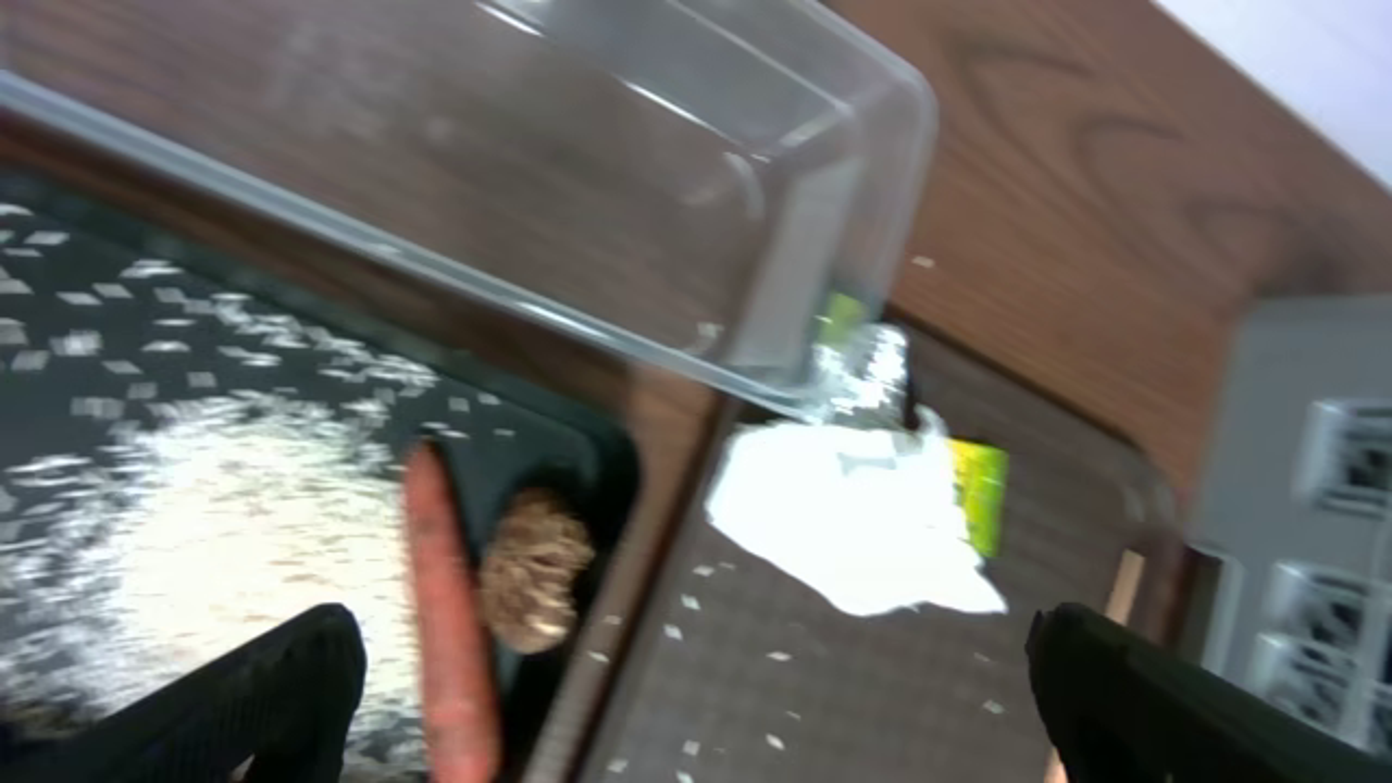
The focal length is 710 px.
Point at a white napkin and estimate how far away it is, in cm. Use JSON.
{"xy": [834, 499], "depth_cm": 31.4}
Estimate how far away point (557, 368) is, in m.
0.303
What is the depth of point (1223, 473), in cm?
43.3
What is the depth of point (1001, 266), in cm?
38.8
